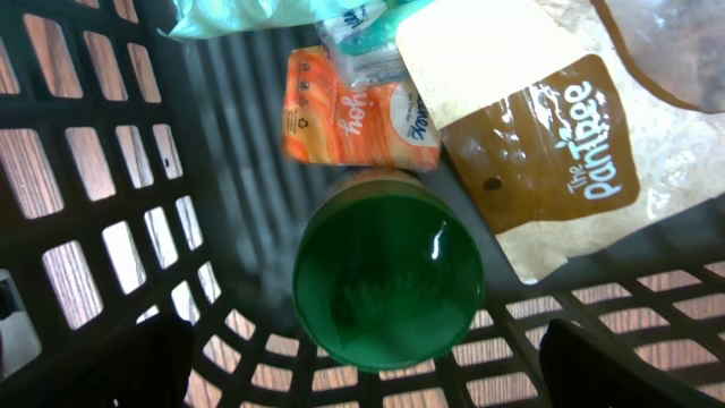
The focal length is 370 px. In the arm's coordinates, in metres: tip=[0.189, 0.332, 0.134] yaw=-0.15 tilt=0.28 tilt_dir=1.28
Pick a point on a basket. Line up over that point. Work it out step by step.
Basket: at (150, 230)
Where the gripper would land: (357, 288)
Offset right in the picture ≈ -0.084 m
Offset up in the picture ≈ 0.013 m
Picture right, in the arm's axes = (cos(yaw), sin(yaw)) = (cos(-0.15), sin(-0.15)) = (0.989, -0.149)
Picture up, in the arm's axes = (-sin(yaw), cos(yaw)) = (0.149, 0.989)
Move = offset right × picture right + offset up × picture up = -0.084 × (0.989, -0.149) + 0.013 × (0.149, 0.989) = (-0.081, 0.025) m
New position = tip + move = (0.189, 0.332) + (-0.081, 0.025) = (0.108, 0.357) m
Length of the move = √((-0.081)² + 0.025²) = 0.085 m
Lined up to begin with (within 0.02 m)? 0.085 ≥ 0.02, so no
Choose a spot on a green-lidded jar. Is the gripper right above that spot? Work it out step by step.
Green-lidded jar: at (389, 283)
Where the gripper would land: (357, 288)
Offset right in the picture ≈ 0.011 m
Offset up in the picture ≈ 0.002 m
Picture right, in the arm's axes = (cos(yaw), sin(yaw)) = (cos(-0.15), sin(-0.15)) = (0.989, -0.149)
Picture up, in the arm's axes = (-sin(yaw), cos(yaw)) = (0.149, 0.989)
Move = offset right × picture right + offset up × picture up = 0.011 × (0.989, -0.149) + 0.002 × (0.149, 0.989) = (0.011, 0.000) m
New position = tip + move = (0.189, 0.332) + (0.011, 0.000) = (0.200, 0.332) m
Length of the move = √(0.011² + 0.000²) = 0.011 m
Lined up (within 0.02 m)? 0.011 < 0.02, so yes
